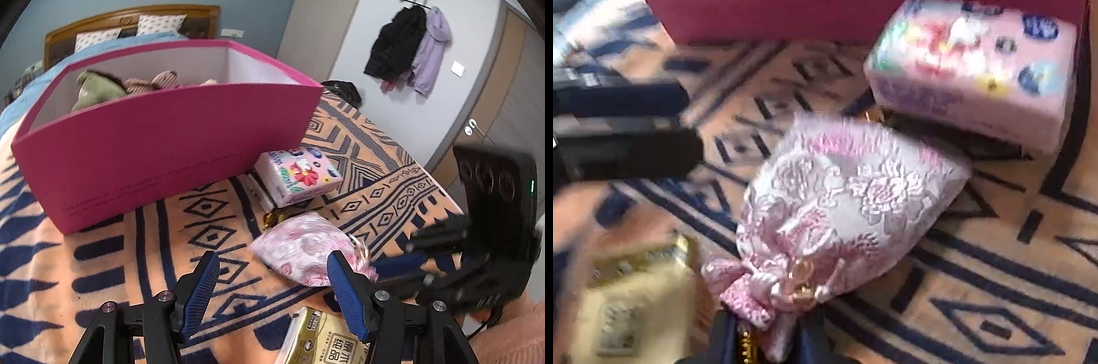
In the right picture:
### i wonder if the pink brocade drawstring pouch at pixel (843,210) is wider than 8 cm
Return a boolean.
false

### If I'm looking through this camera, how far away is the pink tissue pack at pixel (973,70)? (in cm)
About 11.7 cm.

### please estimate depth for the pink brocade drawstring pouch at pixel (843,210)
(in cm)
The camera is 12.3 cm from the pink brocade drawstring pouch at pixel (843,210).

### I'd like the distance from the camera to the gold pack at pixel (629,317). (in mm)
About 139 mm.

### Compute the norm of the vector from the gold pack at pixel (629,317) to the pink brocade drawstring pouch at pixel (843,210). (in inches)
I'd say 3.3 in.

